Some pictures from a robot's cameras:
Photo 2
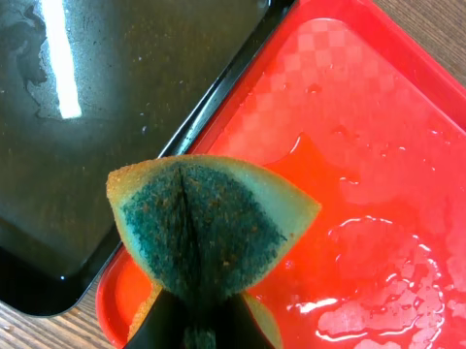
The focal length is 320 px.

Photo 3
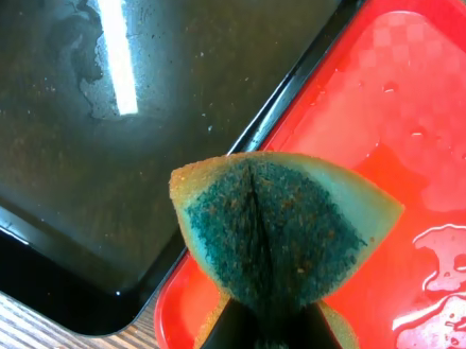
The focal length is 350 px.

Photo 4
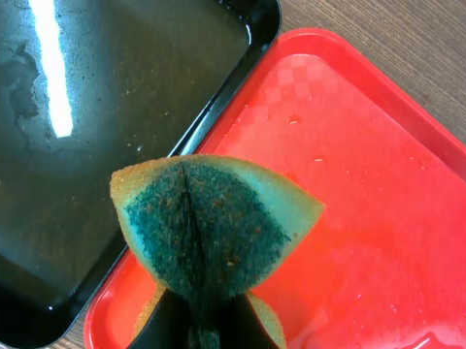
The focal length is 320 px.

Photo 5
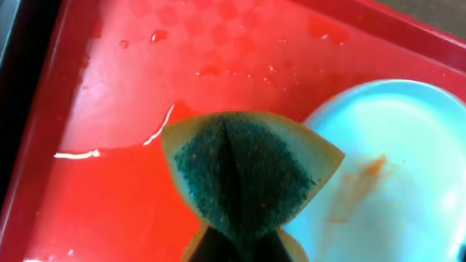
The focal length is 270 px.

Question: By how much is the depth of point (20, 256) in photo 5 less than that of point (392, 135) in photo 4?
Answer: 10.5 cm

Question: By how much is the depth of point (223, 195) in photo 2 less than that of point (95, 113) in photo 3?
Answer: 14.0 cm

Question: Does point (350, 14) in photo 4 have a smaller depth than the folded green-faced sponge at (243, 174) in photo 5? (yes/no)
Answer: No

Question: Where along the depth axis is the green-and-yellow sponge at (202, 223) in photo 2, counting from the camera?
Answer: 7.6 cm

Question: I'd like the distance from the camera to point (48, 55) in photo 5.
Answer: 16.1 cm

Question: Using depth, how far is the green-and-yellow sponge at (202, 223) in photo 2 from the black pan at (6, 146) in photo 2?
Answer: 18.3 cm

